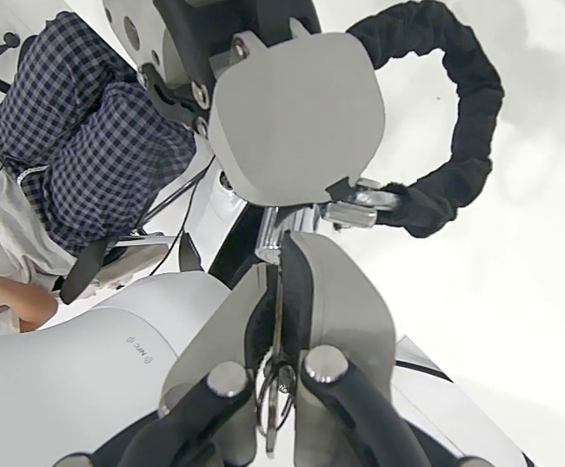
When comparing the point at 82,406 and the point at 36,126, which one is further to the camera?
the point at 36,126

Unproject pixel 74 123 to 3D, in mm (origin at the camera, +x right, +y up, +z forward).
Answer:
(-436, 228, 865)

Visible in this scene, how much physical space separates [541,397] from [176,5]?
52.6 centimetres

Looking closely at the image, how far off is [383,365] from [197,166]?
99.7 centimetres

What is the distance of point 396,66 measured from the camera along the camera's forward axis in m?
0.401

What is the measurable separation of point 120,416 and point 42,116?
70.6 cm

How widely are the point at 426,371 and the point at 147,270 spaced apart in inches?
35.95

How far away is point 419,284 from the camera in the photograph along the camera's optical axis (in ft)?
1.578

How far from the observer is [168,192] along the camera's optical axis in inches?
43.62

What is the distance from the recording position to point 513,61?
0.349m

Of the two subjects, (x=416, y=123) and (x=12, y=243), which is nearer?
(x=416, y=123)

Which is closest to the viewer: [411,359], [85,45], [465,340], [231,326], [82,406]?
[231,326]

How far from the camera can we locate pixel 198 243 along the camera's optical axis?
1084 millimetres

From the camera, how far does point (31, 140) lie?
88.8 cm

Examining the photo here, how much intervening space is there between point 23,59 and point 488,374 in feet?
3.222

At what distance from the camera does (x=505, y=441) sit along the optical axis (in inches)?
48.07

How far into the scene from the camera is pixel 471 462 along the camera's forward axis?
2.66 inches

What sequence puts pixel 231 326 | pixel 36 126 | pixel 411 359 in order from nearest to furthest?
pixel 231 326 < pixel 36 126 < pixel 411 359

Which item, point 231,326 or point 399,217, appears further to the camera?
point 399,217

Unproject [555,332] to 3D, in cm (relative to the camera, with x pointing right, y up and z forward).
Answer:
(28.4, -10.3, 41.1)

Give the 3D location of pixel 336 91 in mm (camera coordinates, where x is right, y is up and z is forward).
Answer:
(15, 42, 125)

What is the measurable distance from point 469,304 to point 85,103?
0.800m

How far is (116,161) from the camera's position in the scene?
826mm
